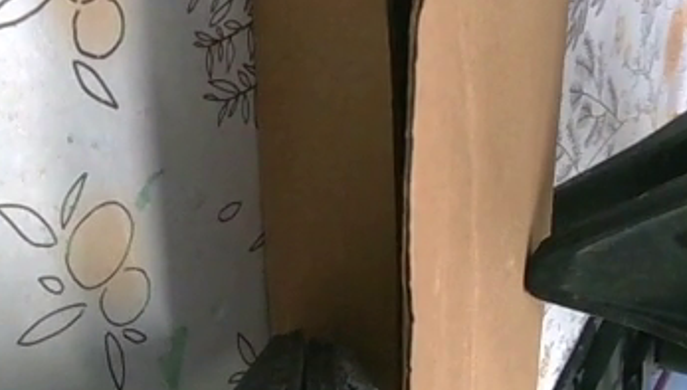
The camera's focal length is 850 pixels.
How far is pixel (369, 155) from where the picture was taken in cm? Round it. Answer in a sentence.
Pixel (369, 155) is at a depth of 13 cm.
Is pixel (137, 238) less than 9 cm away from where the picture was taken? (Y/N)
N
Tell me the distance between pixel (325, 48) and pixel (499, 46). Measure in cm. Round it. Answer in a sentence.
The Euclidean distance from pixel (325, 48) to pixel (499, 46) measures 4 cm.
